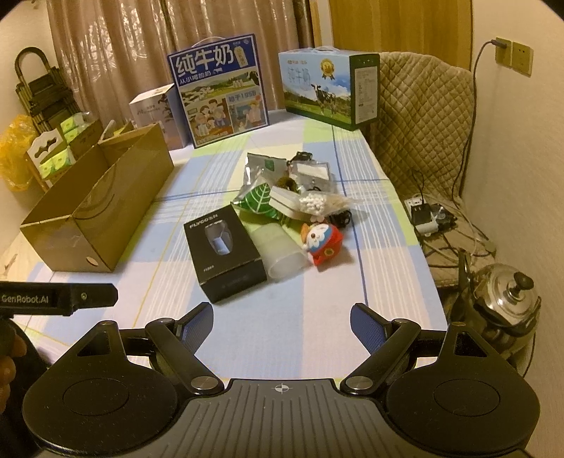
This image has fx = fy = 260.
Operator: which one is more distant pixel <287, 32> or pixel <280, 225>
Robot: pixel <287, 32>
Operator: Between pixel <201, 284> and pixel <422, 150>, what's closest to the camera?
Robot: pixel <201, 284>
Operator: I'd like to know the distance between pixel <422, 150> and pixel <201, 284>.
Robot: ~32.7 in
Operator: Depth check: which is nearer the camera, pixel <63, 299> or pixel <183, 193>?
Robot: pixel <63, 299>
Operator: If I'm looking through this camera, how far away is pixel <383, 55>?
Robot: ~23.2 in
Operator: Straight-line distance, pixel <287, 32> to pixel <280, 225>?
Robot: ~53.9 in
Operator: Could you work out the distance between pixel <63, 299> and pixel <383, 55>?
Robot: ~34.4 in
